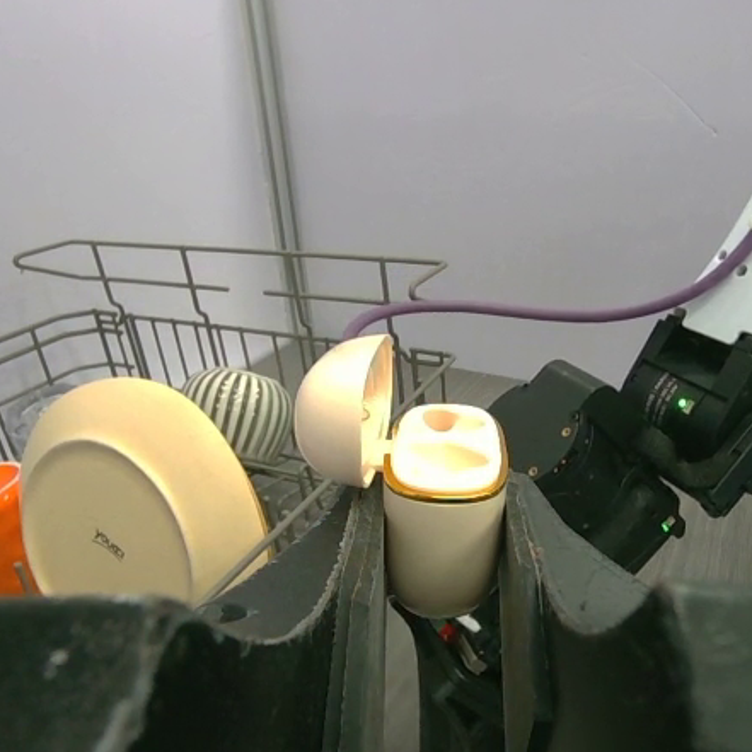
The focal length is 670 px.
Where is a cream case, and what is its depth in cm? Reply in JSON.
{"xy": [442, 462], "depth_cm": 11.9}
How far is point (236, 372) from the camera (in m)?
0.583
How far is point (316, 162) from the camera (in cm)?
94.8
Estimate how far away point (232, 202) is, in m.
0.912
